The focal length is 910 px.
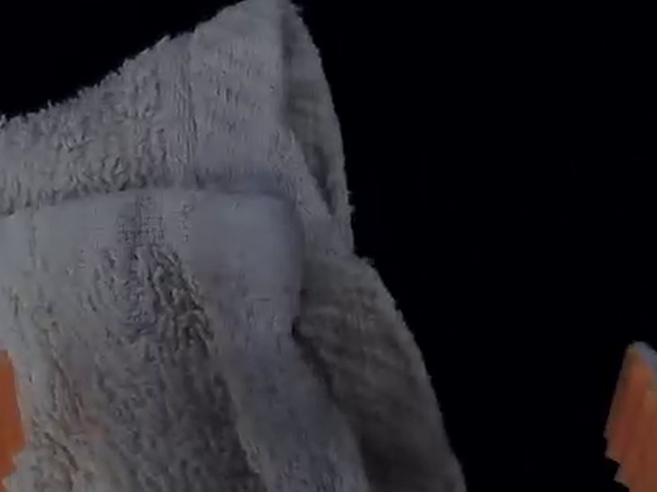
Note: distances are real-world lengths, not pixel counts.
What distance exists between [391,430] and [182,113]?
0.054 metres

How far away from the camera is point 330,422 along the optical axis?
12.2cm

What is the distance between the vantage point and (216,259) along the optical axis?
0.411 feet

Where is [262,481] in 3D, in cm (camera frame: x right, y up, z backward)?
(-0.9, -3.3, -12.2)

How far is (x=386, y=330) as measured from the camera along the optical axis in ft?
0.407

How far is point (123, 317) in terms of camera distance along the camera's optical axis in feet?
0.418

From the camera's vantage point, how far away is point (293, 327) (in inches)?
4.87

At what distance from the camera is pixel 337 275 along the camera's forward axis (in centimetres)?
12.5

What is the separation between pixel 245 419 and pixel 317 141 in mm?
41

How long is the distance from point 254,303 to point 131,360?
0.067 feet

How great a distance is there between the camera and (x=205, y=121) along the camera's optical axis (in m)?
0.129

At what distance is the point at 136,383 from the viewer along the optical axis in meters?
0.127

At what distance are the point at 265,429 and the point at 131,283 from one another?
2.8 cm

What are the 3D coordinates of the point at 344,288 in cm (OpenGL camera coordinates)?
(0.2, -0.6, -12.4)

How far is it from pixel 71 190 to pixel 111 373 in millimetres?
28

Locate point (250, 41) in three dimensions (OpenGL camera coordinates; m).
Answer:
(-0.011, 0.029, -0.128)

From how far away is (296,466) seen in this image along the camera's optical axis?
121 mm
